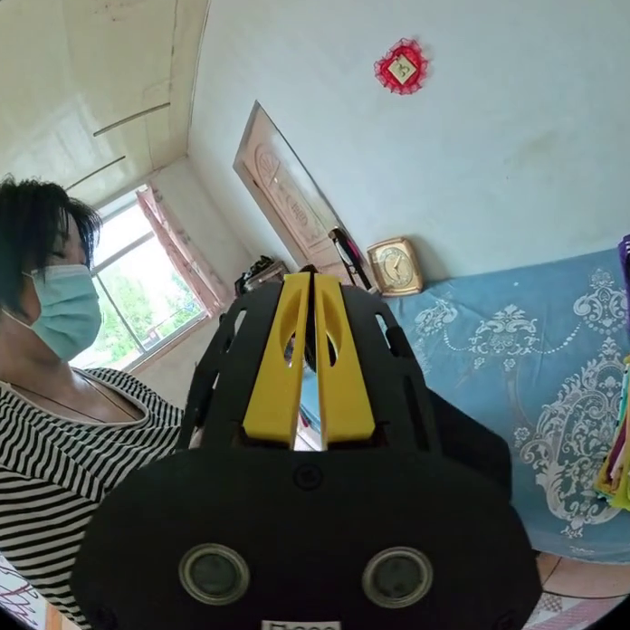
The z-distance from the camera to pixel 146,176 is 331.6 centimeters.
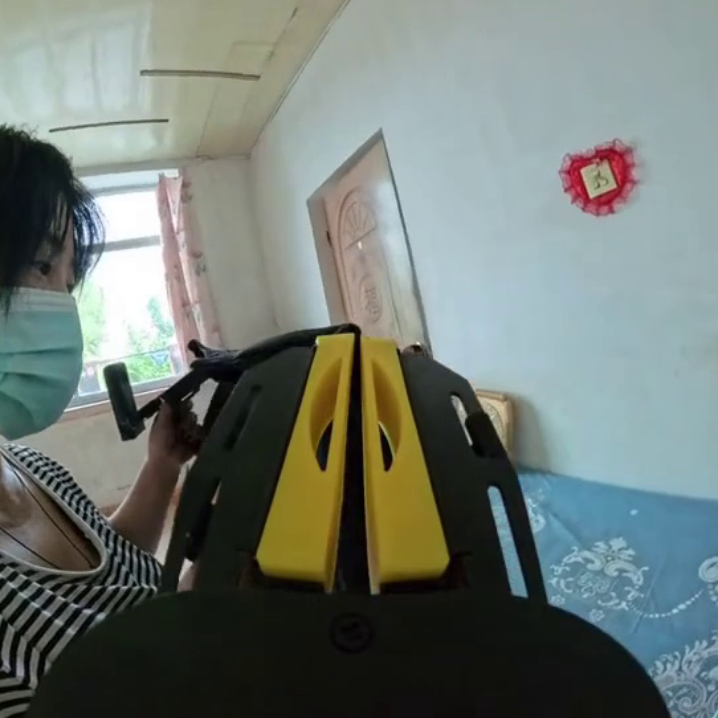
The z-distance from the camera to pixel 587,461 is 141.2 centimeters.
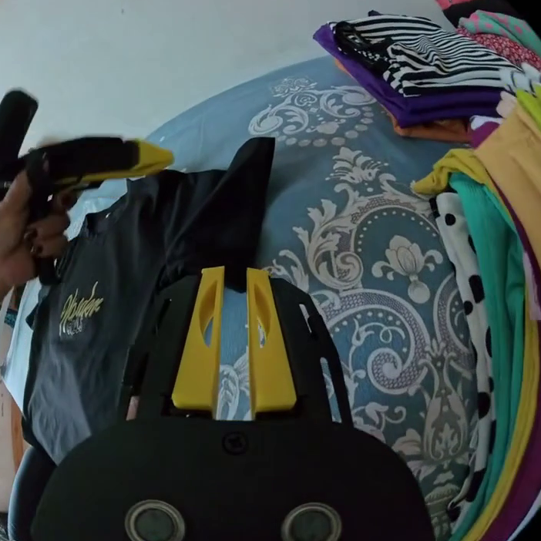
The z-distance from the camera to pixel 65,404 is 24.5 centimeters.
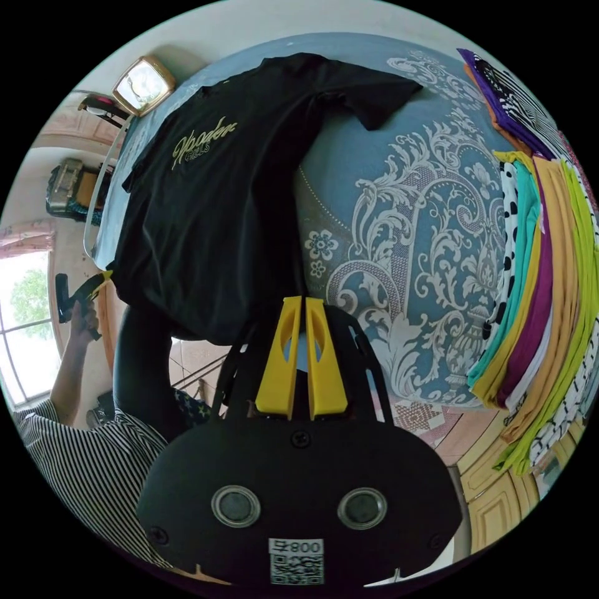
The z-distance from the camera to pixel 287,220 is 23.7 centimeters.
